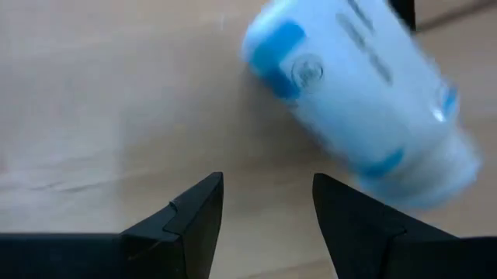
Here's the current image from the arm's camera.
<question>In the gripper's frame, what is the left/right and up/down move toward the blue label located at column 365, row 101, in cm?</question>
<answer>Right 2.2 cm, up 4.2 cm.</answer>
